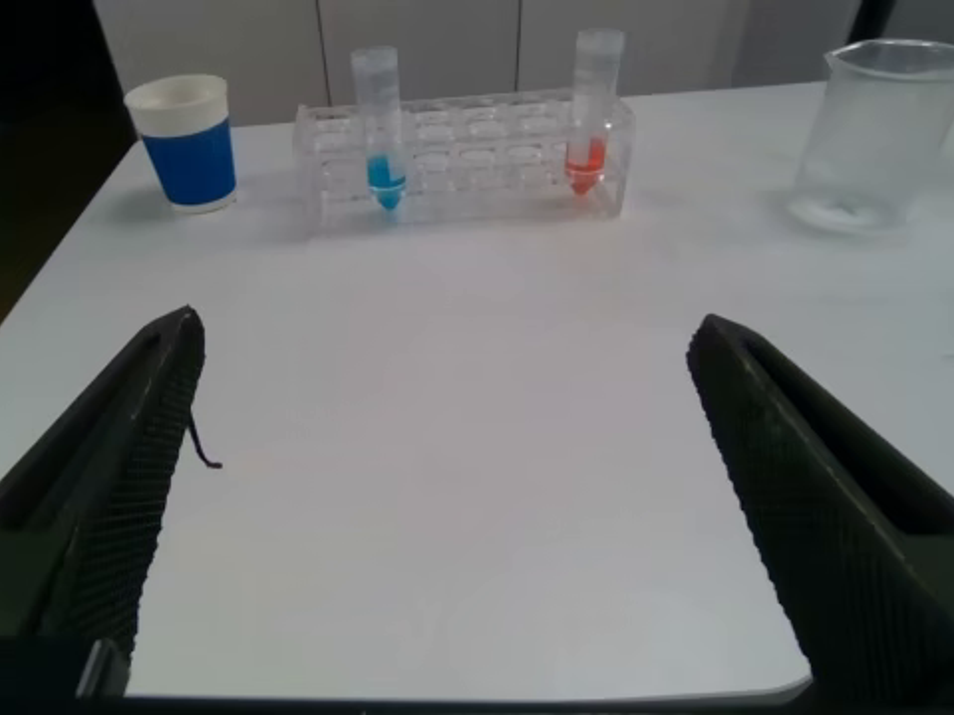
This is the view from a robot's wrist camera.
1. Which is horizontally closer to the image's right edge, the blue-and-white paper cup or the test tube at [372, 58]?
the test tube
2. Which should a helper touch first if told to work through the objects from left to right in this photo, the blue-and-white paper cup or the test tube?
the blue-and-white paper cup
